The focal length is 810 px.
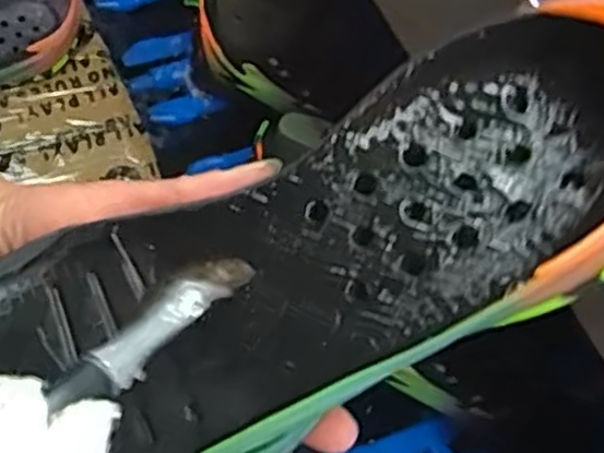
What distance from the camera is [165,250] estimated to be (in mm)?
272

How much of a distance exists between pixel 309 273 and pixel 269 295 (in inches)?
0.57

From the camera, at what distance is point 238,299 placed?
0.263 metres

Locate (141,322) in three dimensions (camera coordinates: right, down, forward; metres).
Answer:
(-0.048, 0.029, 0.238)

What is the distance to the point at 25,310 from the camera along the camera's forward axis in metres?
0.275

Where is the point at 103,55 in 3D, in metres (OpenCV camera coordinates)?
(-0.179, -0.156, 0.721)

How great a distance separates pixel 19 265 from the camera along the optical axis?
0.887 feet

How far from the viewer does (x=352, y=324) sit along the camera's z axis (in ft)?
0.822

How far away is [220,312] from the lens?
0.865ft

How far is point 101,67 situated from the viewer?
717 millimetres

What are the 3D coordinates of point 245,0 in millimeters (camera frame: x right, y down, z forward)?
(-49, -188, 685)

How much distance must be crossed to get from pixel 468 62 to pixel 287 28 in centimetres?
45.2

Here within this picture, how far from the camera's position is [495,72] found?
10.13 inches

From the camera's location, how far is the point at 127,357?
236 mm

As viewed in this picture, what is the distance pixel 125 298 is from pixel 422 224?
101 millimetres
